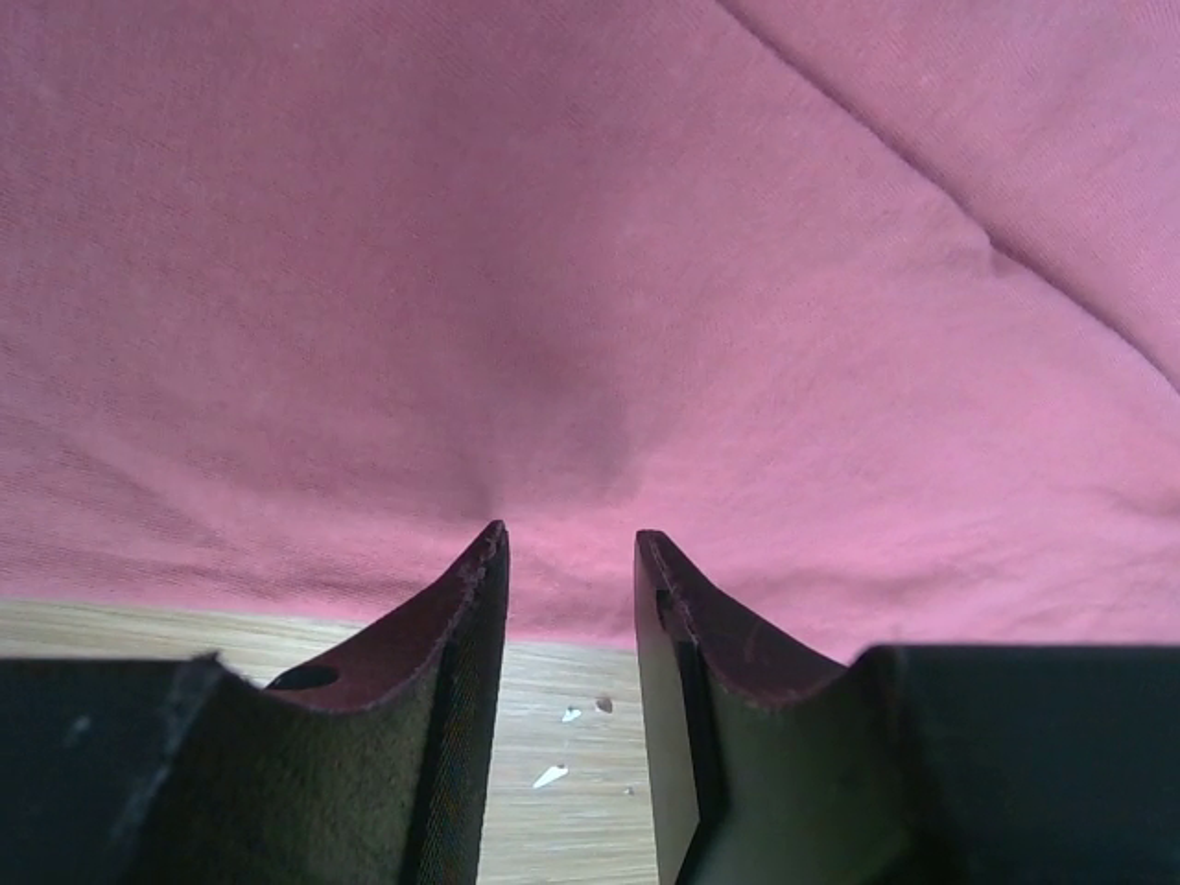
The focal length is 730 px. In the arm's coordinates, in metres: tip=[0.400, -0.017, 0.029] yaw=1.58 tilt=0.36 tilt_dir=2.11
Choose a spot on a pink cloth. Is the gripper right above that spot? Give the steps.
Pink cloth: at (797, 286)
Going straight down, the gripper lands at: (558, 494)
Gap right in the image: about 0.048 m
Gap up in the image: about 0.045 m
Image right, in the arm's axes = (cos(yaw), sin(yaw)) = (cos(1.58), sin(1.58)) = (-0.009, 1.000)
Image up, in the arm's axes = (-sin(yaw), cos(yaw)) = (-1.000, -0.009)
Move = gap right * image right + gap up * image up = 0.048 * (-0.009, 1.000) + 0.045 * (-1.000, -0.009) = (-0.045, 0.048) m
Goal = tip + move = (0.400, -0.017) + (-0.045, 0.048) = (0.355, 0.031) m
Distance to move = sqrt((-0.045)^2 + 0.048^2) = 0.066 m
Lined up (within 0.02 m)? 0.066 >= 0.02, so no
